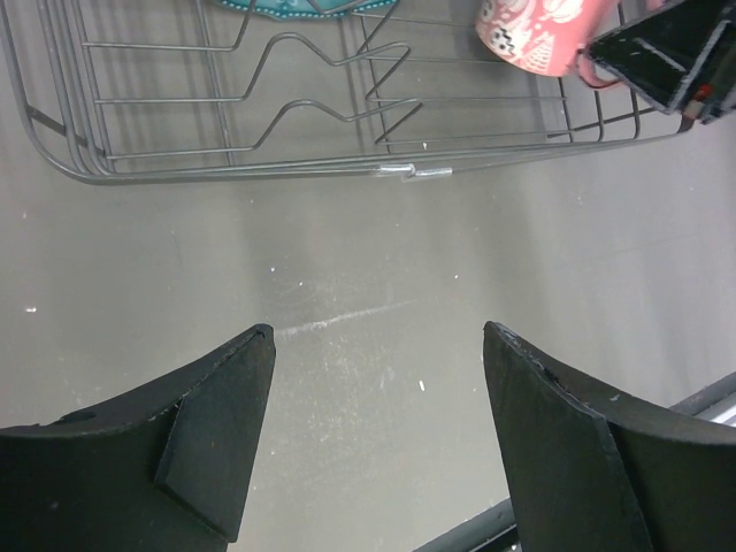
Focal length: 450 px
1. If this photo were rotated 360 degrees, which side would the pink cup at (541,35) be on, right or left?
Right
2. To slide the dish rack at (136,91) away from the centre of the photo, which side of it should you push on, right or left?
Right
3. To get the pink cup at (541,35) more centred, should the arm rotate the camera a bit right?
Yes
